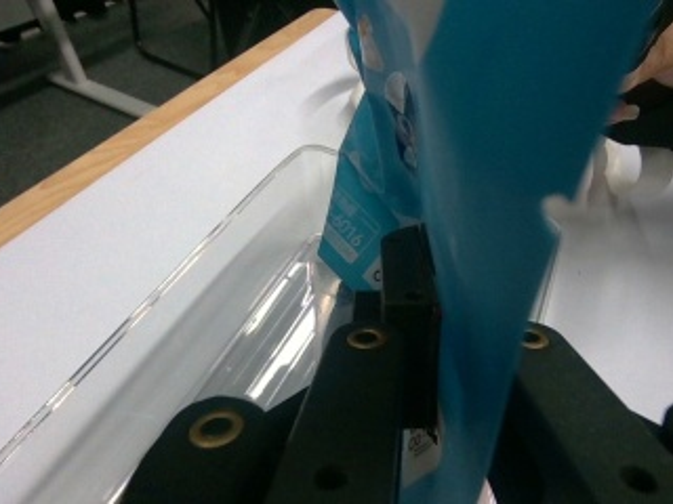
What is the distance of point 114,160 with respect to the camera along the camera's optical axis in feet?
1.428

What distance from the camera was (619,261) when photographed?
1.040 ft

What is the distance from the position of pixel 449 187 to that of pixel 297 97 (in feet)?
1.446

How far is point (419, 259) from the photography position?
0.311 feet

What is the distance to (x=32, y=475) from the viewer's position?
23.5 centimetres

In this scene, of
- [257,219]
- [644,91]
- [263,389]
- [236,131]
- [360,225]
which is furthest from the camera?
[236,131]

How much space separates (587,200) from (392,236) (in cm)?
31.9

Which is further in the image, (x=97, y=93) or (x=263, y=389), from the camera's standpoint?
(x=97, y=93)

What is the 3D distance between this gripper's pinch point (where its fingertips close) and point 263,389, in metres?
0.175

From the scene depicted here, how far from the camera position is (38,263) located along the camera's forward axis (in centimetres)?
32.9

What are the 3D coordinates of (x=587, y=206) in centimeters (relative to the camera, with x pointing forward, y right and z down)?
(35.6, 20.6, -3.7)

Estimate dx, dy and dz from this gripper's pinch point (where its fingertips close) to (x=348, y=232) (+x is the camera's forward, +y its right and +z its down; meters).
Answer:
(0.038, -0.016, -0.014)

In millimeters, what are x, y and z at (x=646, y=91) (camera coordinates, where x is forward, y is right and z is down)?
(210, 153, -79)

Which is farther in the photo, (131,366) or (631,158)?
(631,158)

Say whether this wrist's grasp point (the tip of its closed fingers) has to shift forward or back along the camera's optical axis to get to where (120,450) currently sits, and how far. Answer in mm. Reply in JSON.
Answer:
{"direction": "forward", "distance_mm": 129}

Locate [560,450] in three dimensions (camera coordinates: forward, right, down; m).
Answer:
(0.050, 0.026, 0.023)

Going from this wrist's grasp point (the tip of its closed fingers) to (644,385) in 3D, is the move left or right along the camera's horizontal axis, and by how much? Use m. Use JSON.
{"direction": "right", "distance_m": 0.162}

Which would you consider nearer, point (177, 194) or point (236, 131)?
point (177, 194)

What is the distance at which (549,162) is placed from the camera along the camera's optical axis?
46 millimetres

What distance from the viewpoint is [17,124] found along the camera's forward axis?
1.556m

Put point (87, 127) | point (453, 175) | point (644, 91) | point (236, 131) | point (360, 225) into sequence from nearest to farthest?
1. point (453, 175)
2. point (360, 225)
3. point (644, 91)
4. point (236, 131)
5. point (87, 127)

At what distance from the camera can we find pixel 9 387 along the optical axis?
0.877ft

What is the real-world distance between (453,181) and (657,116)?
230mm

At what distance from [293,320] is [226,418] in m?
0.231

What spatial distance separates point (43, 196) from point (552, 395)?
44.5 cm

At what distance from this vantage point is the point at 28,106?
5.348 feet

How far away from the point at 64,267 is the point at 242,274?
0.396 feet
